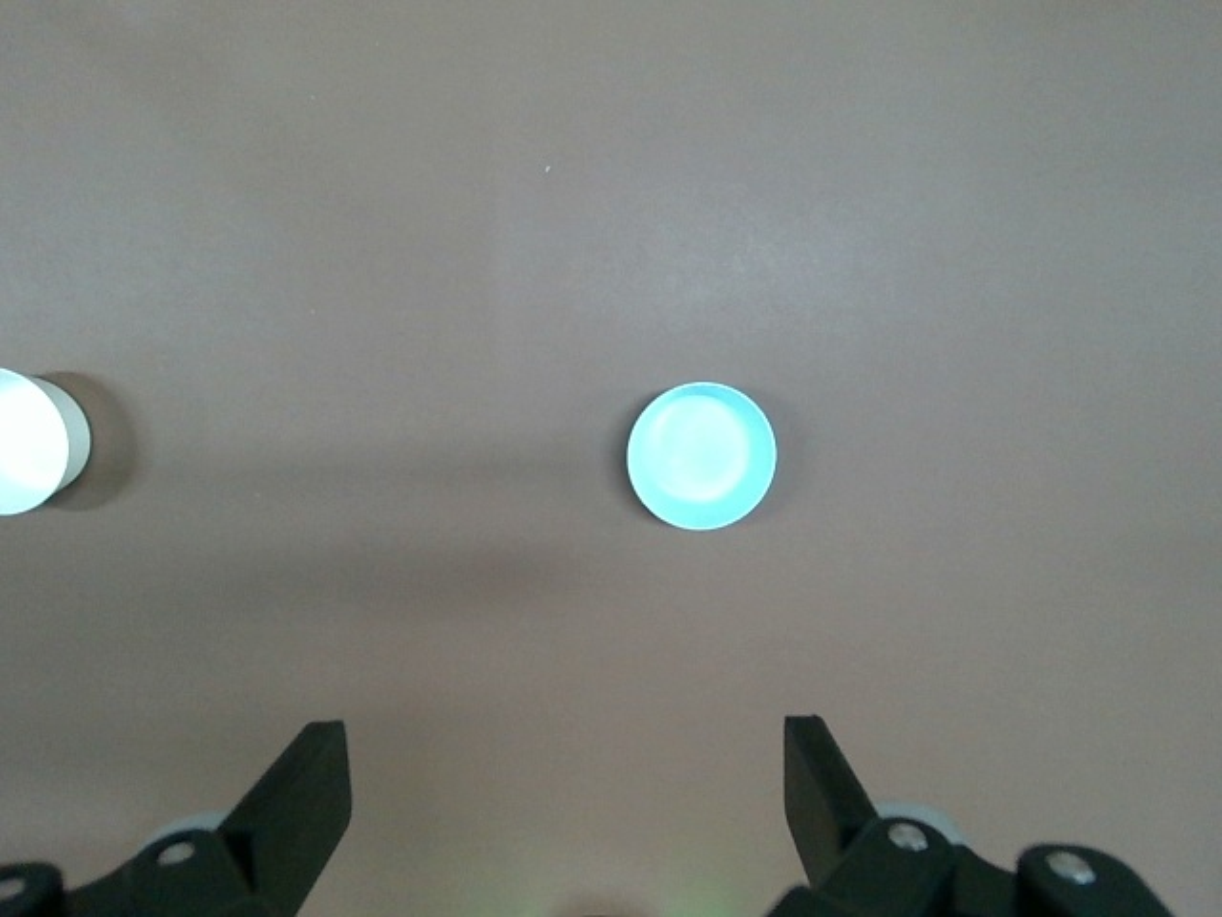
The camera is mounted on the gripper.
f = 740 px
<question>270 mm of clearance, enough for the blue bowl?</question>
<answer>yep</answer>
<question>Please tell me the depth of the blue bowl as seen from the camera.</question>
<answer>625 mm.</answer>
